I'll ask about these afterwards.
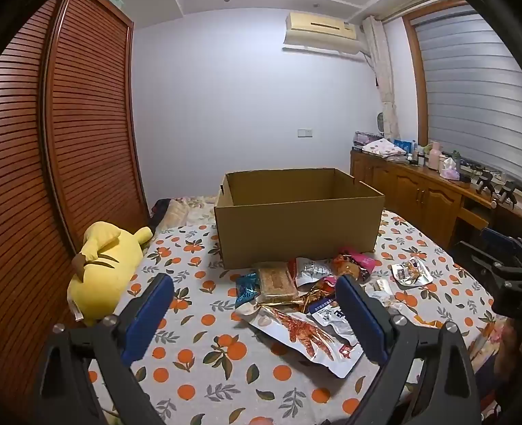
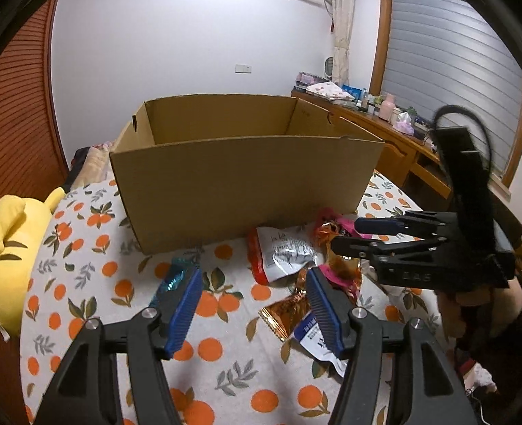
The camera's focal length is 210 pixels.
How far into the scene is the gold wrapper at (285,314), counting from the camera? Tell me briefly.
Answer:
The camera is 16.6 cm from the gold wrapper at (285,314).
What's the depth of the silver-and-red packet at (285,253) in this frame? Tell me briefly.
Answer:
I'd say 20.6 cm.
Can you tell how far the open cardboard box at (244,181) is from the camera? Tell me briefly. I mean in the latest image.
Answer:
Approximately 18.7 cm.
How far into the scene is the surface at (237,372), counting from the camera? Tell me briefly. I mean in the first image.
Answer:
18.4 cm.
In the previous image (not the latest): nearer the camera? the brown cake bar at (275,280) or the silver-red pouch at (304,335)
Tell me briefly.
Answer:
Going with the silver-red pouch.
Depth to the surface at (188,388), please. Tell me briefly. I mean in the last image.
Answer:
10.9 cm, roughly.
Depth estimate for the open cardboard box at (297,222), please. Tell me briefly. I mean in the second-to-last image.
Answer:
The open cardboard box at (297,222) sits about 33.4 cm away.
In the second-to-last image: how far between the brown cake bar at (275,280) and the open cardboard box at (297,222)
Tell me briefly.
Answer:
9.9 cm or so.
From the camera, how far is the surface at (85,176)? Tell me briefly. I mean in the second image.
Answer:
60.4 cm or so.
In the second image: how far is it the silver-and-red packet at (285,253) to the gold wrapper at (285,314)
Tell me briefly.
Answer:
That's roughly 6.2 cm.
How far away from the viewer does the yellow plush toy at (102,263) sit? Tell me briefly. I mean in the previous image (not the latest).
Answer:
It's 44.6 cm away.
